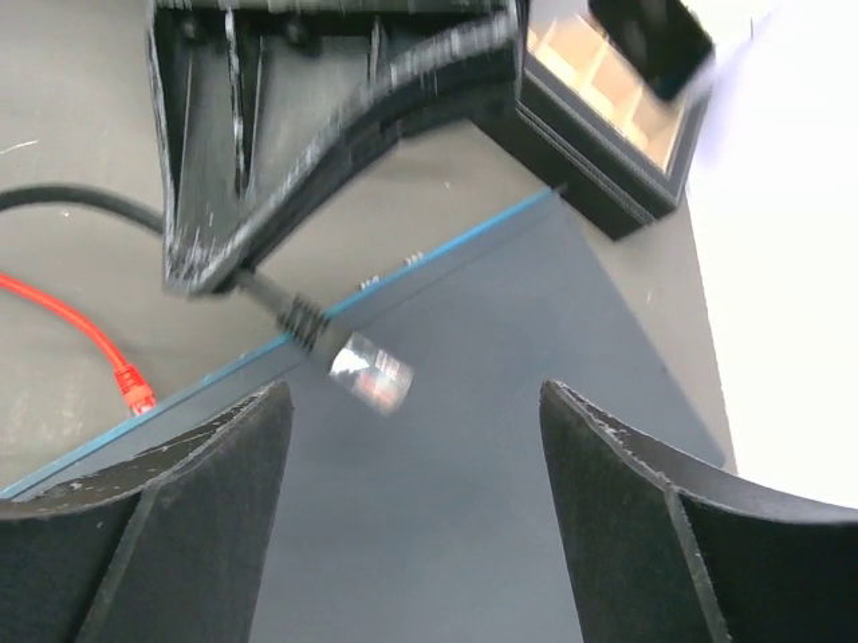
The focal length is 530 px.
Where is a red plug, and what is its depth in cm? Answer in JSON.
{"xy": [138, 395], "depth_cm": 28.6}
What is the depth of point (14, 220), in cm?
30.9
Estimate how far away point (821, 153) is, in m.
0.526
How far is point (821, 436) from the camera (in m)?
0.497
